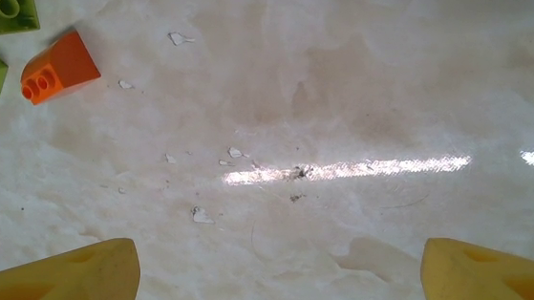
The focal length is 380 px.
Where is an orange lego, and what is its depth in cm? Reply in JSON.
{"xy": [59, 68], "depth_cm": 21.5}
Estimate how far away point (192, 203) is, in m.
0.25
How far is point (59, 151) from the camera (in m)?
0.28
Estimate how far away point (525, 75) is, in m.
0.16
